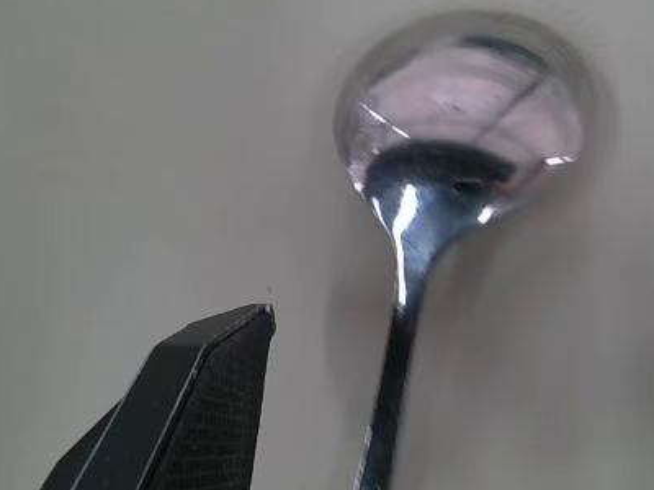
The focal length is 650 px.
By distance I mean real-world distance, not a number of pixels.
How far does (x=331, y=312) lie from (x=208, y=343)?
0.137 feet

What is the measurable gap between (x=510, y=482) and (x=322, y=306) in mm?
44

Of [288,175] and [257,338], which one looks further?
[288,175]

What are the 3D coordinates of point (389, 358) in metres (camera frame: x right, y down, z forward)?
(0.011, 0.019, 0.108)

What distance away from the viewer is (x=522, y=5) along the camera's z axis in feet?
0.427

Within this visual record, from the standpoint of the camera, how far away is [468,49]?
121mm

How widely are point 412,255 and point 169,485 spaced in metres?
0.060

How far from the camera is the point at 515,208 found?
0.368ft

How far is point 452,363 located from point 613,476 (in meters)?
0.031

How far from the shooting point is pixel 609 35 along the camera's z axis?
0.407 ft

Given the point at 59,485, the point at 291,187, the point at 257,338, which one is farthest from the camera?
the point at 291,187

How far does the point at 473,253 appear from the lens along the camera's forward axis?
11.5cm

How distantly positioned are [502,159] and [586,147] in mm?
20

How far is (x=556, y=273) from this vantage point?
110 mm

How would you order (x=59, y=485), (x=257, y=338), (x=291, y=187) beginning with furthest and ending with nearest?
(x=291, y=187)
(x=257, y=338)
(x=59, y=485)

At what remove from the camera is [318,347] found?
11.3 cm

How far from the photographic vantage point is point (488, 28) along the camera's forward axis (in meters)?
0.126

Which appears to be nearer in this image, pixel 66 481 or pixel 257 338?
pixel 66 481

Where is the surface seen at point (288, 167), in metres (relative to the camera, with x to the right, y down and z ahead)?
(-0.008, -0.015, 0.132)

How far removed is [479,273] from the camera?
0.113 meters

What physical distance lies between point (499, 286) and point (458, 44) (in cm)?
4.7

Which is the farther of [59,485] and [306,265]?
[306,265]

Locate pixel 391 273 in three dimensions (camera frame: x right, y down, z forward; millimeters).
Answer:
(12, 5, 117)
